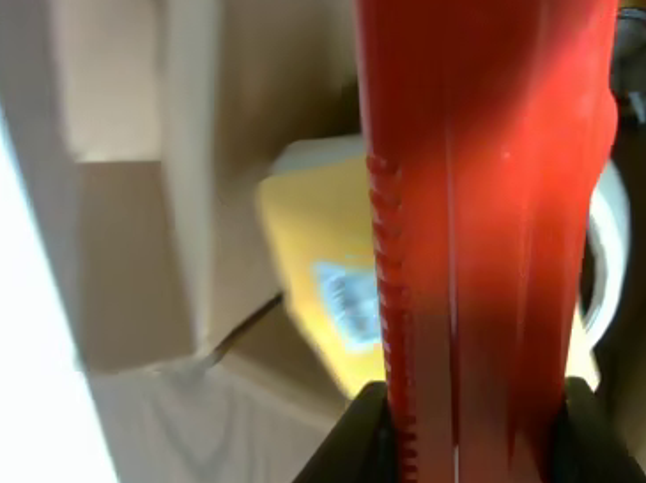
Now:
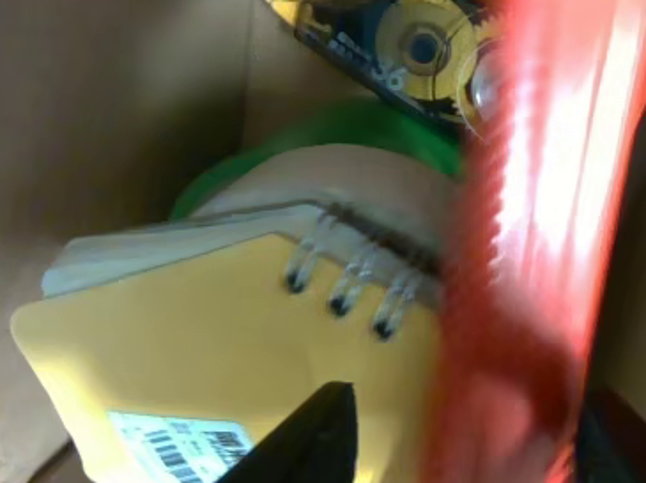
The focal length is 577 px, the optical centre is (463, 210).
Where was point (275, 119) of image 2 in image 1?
hidden
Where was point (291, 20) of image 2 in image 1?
out of view
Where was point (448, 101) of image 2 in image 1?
hidden
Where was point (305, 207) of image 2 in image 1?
hidden
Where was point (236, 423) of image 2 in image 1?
hidden
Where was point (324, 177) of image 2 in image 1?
hidden
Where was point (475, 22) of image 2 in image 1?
hidden
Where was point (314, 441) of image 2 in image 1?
on the gripper
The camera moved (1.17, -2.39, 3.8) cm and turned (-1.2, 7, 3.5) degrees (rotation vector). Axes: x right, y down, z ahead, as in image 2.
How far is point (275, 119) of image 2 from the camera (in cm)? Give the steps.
Same point in image 1: hidden, so can't triangulate
Depth ≈ 18.9 cm
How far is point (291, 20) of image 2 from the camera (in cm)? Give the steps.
Same point in image 1: out of view, so can't triangulate
Depth ≈ 16.8 cm
